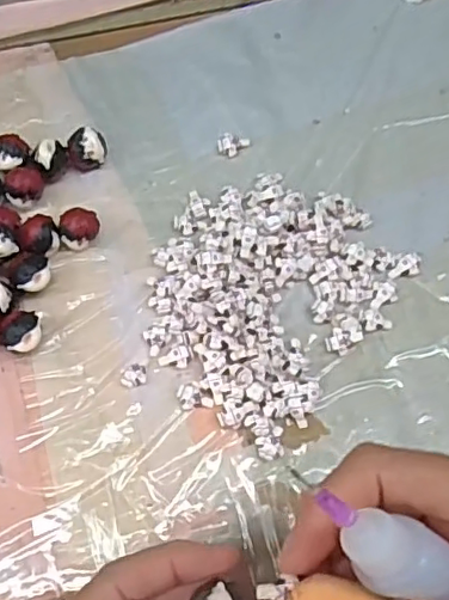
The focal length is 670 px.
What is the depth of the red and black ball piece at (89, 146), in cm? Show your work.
Edge pixels: (86, 125), (86, 171)
Actual size ≈ 2.4 cm
Size in the image = 171 - 125 = 46 px
Distance from the camera = focal length · actual size / size in the image = 670 · 2.4 / 46 = 35.0 cm
